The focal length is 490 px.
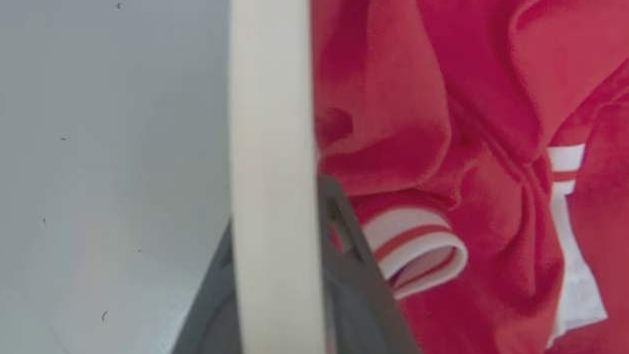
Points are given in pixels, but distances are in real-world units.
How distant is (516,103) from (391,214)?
0.05 metres

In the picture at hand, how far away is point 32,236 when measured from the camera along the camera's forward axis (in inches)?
8.61

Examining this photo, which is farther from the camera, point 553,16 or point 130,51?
point 130,51

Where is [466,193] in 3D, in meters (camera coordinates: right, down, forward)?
(0.041, 0.004, 0.136)

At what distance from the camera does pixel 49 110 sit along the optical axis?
215mm

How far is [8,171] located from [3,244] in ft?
0.11

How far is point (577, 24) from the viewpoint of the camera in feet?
0.44

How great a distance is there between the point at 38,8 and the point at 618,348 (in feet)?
0.83

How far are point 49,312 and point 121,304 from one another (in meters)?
0.03

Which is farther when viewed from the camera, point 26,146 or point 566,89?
point 26,146

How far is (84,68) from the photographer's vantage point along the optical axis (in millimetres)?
214

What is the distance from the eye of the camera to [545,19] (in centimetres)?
13.2

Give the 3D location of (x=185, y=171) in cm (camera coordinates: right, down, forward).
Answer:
(-5.5, -0.3, 21.1)

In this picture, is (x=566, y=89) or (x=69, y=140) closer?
(x=566, y=89)

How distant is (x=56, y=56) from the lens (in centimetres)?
21.3

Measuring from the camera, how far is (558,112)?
13.4 cm

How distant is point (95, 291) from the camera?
0.22 metres

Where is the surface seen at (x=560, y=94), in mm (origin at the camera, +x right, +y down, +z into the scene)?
(66, -23, 134)

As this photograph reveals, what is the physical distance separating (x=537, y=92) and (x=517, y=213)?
3.3cm

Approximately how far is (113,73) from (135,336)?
0.12m

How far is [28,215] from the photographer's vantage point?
0.715 feet
